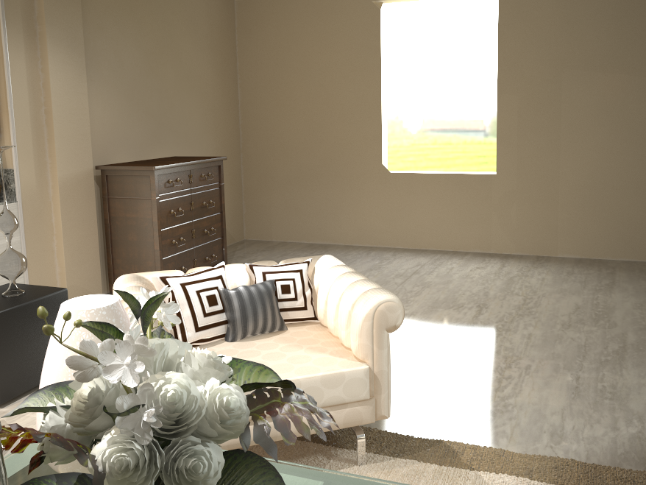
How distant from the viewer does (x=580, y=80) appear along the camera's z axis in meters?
4.52

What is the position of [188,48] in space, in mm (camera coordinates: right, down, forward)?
(-1001, -1448, 4796)

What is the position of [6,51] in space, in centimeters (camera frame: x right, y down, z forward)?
(-162, -98, 331)

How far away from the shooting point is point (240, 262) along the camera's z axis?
193 inches

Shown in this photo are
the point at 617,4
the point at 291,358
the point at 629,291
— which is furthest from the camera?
the point at 617,4

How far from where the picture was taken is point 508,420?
234cm

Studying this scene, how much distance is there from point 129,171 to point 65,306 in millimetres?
2497

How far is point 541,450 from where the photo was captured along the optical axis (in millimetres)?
2139

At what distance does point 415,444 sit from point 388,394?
0.27 m

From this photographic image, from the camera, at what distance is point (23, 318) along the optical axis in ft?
8.58

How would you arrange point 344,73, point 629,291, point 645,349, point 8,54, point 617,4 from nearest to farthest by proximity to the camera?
point 645,349
point 8,54
point 629,291
point 617,4
point 344,73

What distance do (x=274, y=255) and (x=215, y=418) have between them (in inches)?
162

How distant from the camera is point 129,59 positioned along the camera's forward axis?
4192 millimetres

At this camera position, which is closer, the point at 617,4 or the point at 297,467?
the point at 617,4

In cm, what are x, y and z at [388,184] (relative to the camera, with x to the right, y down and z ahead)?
(52, -47, 519)

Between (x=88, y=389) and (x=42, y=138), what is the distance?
2.92 meters

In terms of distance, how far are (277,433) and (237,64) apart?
4155mm

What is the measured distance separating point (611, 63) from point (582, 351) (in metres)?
2.41

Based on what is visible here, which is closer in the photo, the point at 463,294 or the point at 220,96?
the point at 463,294

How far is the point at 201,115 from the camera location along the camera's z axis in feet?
16.4

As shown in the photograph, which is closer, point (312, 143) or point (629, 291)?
point (629, 291)

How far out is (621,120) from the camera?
14.7ft

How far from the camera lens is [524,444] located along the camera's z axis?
2182mm
